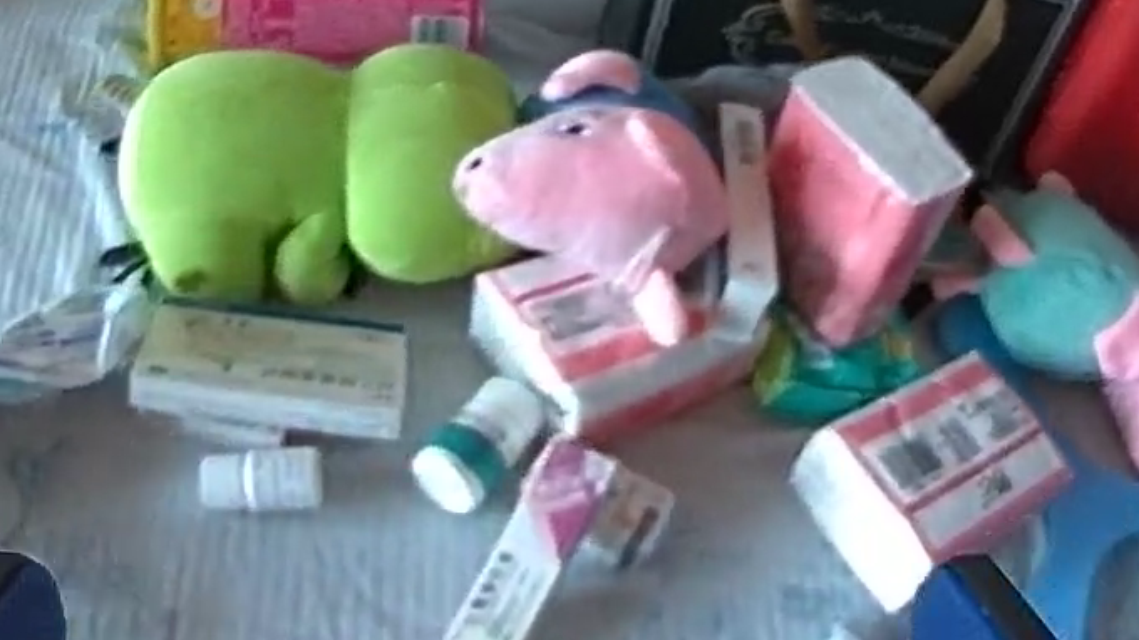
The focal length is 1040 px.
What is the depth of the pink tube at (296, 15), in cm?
64.0
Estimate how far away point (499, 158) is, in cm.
44.4
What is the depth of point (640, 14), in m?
0.590
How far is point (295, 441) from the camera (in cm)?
46.9
